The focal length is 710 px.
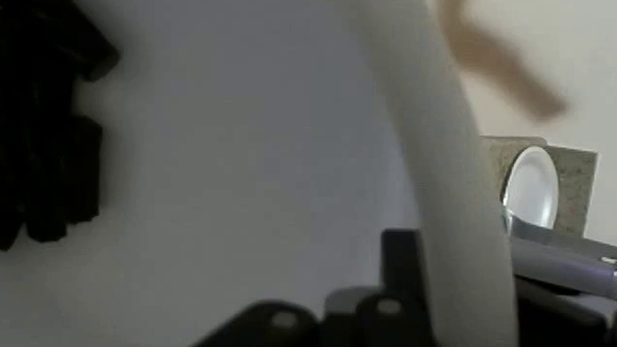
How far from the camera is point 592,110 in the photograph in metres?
1.514

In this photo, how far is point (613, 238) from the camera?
1489 millimetres

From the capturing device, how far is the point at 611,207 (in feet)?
4.892

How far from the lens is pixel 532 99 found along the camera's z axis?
1.586 metres

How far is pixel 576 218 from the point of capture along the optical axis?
1.526 m

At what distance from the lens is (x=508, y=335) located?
0.389ft

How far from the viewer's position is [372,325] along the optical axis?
111mm

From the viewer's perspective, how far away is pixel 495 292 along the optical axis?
0.389 feet

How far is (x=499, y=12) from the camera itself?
1.630m
